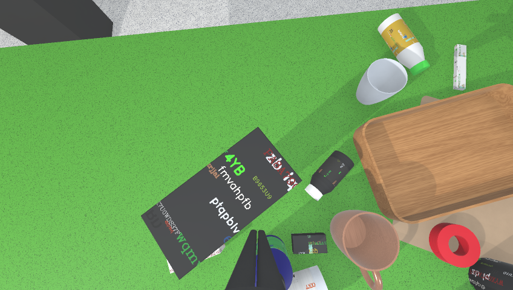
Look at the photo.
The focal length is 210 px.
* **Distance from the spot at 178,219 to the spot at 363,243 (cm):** 33 cm
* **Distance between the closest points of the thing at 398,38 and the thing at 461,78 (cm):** 7 cm
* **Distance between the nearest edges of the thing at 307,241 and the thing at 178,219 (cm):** 7 cm
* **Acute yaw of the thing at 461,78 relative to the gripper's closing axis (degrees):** 80 deg
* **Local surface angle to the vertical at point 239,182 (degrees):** 90 deg
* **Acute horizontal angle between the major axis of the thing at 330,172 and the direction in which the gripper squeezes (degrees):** 48 deg
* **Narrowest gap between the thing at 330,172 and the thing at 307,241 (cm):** 6 cm
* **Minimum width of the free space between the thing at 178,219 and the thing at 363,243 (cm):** 10 cm
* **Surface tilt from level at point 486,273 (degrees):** 87 deg
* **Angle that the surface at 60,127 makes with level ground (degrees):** 0 deg
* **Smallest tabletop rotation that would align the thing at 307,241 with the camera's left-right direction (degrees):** 3 deg
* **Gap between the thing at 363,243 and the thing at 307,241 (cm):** 1 cm
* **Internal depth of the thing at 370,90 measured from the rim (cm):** 7 cm
